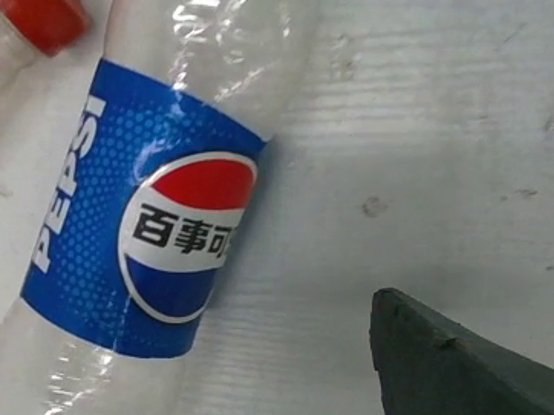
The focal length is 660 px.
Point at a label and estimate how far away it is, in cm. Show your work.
Position in the image: (159, 169)
Edge pixels: (98, 344), (187, 94)
Size in pixels = √((187 - 98)² + (344 - 94)²) = 265 px
Actual size ≈ 7.4 cm
Depth = focal length · actual size / size in pixels = 660 · 7.4 / 265 = 18.4 cm
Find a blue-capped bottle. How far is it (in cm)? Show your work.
Position in the image: (196, 84)
Edge pixels: (69, 147), (244, 210)
Size in pixels = √((244 - 69)² + (210 - 147)²) = 186 px
Actual size ≈ 5.4 cm
Depth = focal length · actual size / size in pixels = 660 · 5.4 / 186 = 19.2 cm
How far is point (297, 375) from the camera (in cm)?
23.4
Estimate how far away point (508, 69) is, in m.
0.21
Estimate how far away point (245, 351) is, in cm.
23.8
